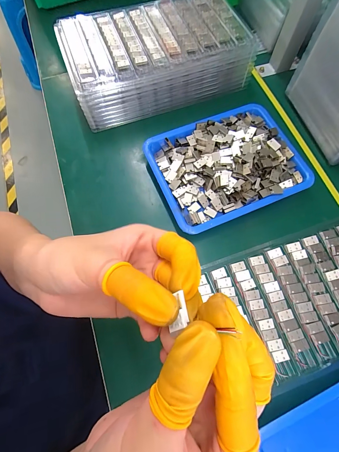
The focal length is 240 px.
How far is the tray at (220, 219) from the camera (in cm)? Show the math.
Edge pixels: (161, 191), (287, 139)
True size ~ 20.8 cm
Size in pixels = sqrt((287 - 161)**2 + (191 - 139)**2) = 136 px
Distance = focal length * true size / size in pixels = 240 * 20.8 / 136 = 36.7 cm
